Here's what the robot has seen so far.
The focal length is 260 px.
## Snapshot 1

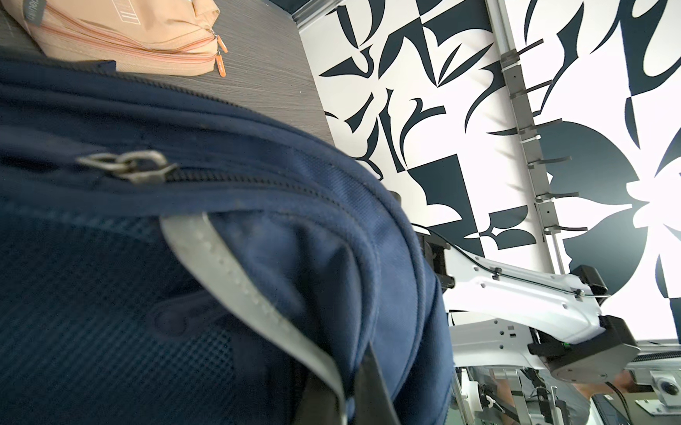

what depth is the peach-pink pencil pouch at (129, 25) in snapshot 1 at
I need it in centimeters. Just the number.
29.8
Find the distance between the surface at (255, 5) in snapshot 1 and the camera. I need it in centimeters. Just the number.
55.5
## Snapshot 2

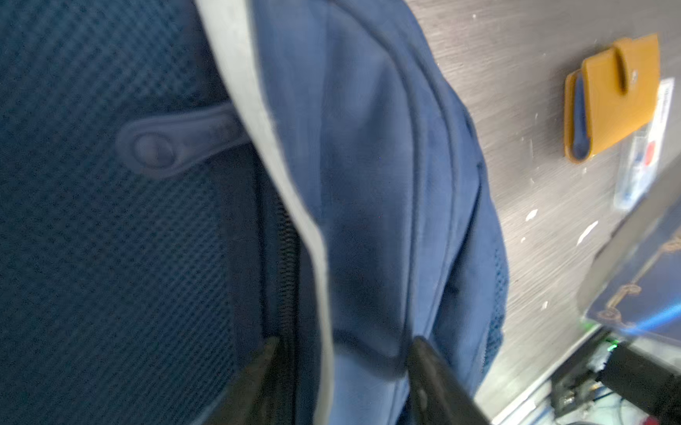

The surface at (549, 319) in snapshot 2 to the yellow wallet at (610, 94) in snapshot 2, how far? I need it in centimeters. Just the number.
22.2
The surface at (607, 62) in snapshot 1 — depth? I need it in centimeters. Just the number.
51.9
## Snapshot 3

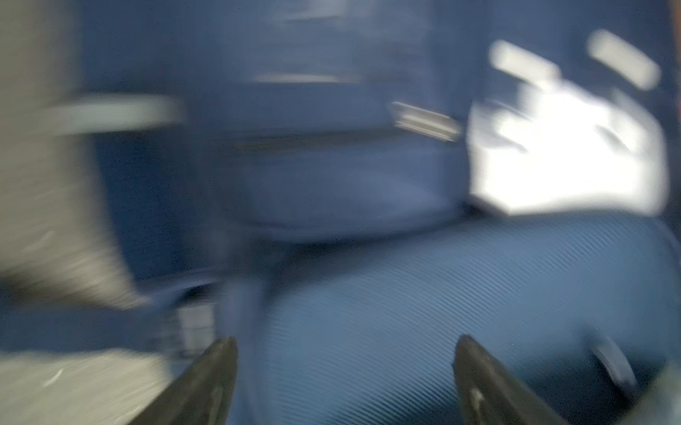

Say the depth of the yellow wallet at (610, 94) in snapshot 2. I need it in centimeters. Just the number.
21.0
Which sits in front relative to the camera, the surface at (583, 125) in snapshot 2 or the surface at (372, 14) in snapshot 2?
surface at (372, 14) in snapshot 2
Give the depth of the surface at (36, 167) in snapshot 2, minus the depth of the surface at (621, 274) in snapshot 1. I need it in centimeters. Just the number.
-54.1
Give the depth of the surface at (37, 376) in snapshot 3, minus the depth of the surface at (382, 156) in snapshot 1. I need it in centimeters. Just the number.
-61.9
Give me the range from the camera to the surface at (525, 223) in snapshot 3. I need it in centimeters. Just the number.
14.0
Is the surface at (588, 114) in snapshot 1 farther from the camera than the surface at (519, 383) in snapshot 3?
Yes.
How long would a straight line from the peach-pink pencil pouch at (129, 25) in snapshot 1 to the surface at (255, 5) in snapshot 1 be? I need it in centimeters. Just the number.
34.2
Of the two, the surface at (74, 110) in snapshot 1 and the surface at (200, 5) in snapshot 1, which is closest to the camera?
surface at (74, 110) in snapshot 1
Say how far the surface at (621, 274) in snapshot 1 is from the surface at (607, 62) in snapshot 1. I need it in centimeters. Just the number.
44.2
